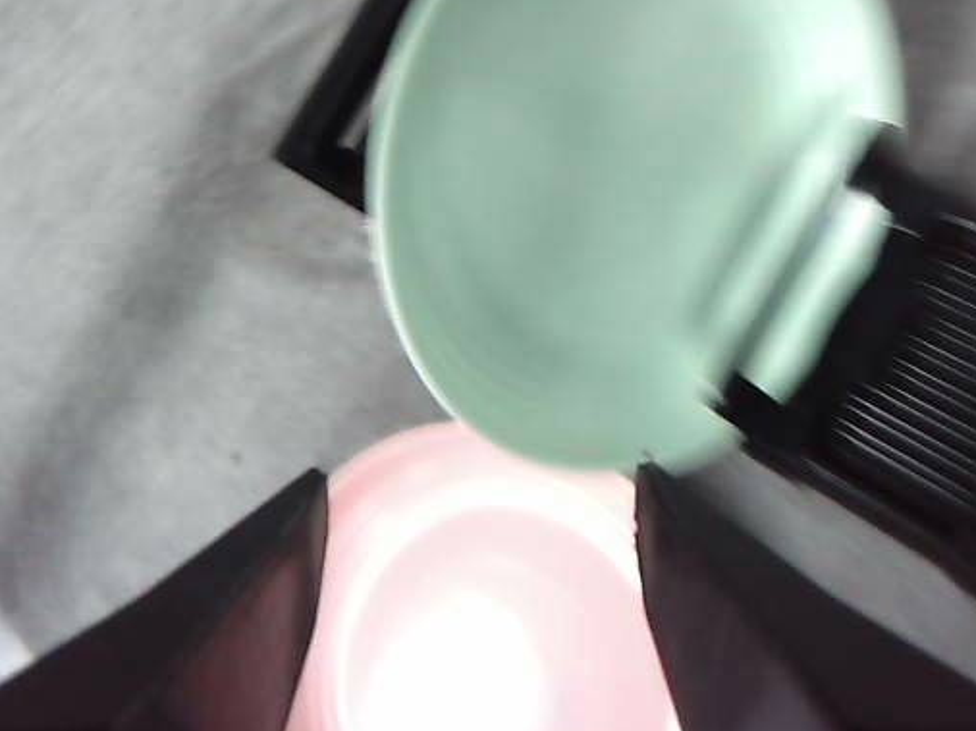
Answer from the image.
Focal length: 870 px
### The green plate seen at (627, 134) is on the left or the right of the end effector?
right

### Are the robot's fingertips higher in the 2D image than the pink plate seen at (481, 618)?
yes

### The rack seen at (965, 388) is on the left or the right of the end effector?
right

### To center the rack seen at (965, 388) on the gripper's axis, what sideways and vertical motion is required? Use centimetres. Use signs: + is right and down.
[16.6, 6.8]

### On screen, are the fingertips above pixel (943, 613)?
yes

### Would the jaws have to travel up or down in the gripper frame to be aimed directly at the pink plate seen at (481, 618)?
down

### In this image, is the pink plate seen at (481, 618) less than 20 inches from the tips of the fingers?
yes

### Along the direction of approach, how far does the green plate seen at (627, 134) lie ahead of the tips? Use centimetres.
18.4

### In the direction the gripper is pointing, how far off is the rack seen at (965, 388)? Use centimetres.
16.1

